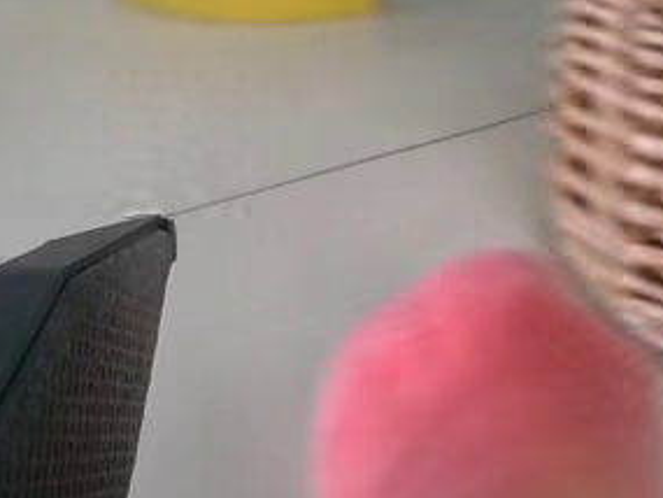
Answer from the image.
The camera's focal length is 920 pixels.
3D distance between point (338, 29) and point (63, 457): 36.5 cm
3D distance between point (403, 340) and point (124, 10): 33.7 cm
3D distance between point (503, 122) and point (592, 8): 12.5 cm
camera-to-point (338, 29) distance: 42.0 cm
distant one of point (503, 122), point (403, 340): Point (503, 122)
